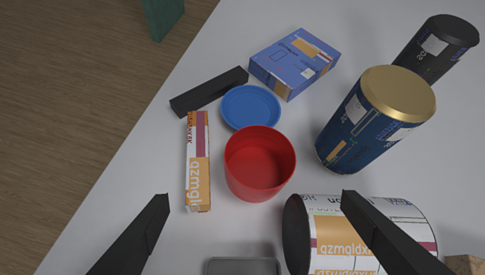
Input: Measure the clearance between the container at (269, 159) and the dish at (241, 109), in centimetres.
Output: approximately 1.3 centimetres
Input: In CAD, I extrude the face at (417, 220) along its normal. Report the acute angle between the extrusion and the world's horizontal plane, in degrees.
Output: approximately 78 degrees
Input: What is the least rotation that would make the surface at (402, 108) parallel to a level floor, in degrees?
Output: approximately 0 degrees
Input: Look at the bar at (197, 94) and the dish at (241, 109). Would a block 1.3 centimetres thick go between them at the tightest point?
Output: no
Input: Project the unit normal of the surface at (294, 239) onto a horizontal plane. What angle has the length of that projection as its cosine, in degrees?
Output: approximately 0 degrees
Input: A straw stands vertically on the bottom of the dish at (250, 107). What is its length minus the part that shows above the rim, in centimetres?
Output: approximately 1.1 centimetres
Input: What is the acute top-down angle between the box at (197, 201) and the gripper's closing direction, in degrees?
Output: approximately 86 degrees
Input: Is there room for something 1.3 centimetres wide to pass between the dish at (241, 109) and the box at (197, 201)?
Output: yes
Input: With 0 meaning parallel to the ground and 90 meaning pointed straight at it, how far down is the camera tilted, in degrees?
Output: approximately 58 degrees
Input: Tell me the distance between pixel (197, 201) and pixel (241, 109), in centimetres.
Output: approximately 14.8 centimetres
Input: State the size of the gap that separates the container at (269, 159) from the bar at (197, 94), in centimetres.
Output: approximately 8.3 centimetres
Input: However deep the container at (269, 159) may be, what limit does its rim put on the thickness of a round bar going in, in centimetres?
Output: approximately 7.1 centimetres
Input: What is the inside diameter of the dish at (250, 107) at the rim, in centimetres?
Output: approximately 7.8 centimetres
